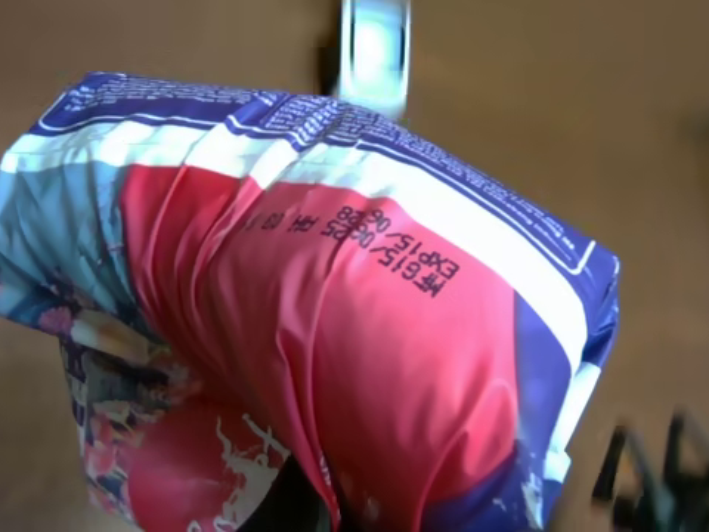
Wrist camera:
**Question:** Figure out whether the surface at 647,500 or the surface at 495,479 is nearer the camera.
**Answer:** surface at 495,479

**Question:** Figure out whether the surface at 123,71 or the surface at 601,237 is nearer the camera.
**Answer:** surface at 123,71

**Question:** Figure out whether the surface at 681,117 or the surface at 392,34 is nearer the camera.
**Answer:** surface at 392,34

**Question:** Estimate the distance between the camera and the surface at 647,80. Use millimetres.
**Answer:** 786

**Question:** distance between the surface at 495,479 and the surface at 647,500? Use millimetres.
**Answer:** 482

